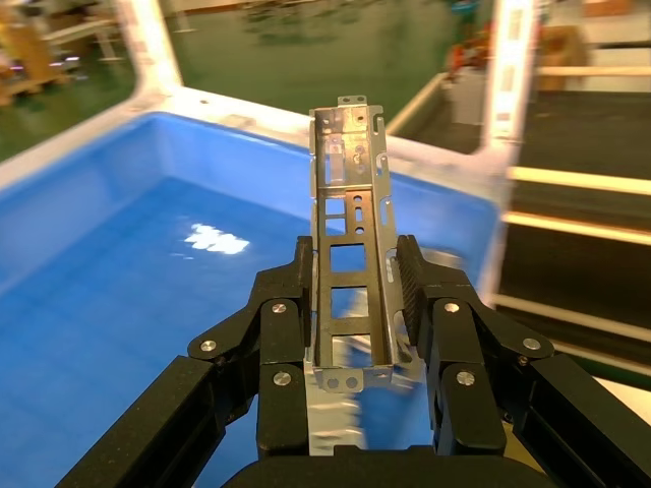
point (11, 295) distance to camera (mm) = 352
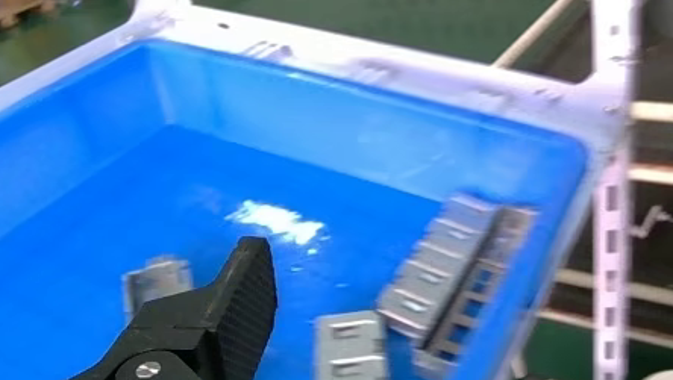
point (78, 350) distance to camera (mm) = 383
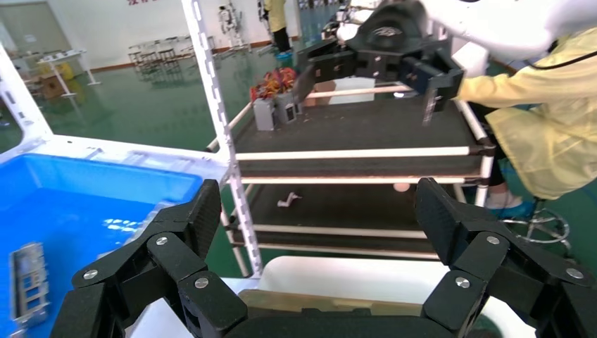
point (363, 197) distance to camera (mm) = 1577
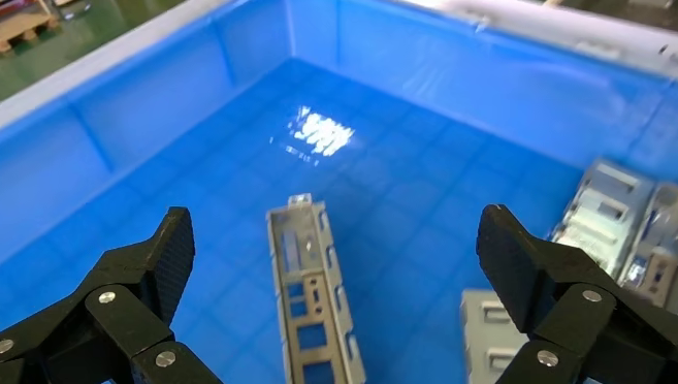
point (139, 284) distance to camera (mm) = 109
